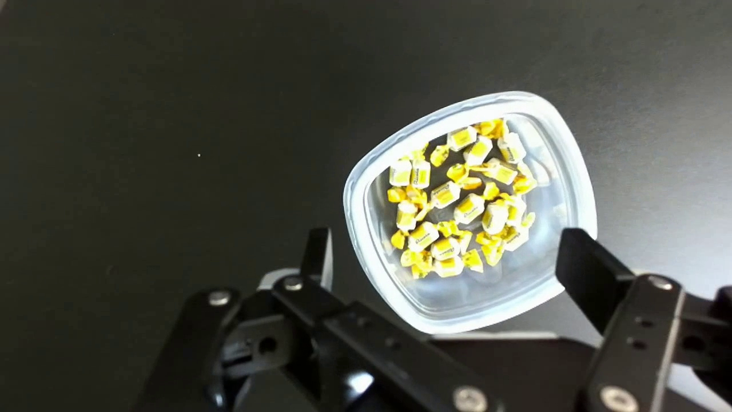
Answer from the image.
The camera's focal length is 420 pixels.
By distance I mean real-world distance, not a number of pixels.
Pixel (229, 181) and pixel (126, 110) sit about 9.5 cm from each other.
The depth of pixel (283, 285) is 11.4 cm.
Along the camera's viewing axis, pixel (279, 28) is 31.8 cm out.
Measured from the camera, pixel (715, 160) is 36.2 cm away.
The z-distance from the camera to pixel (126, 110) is 33.2 cm.
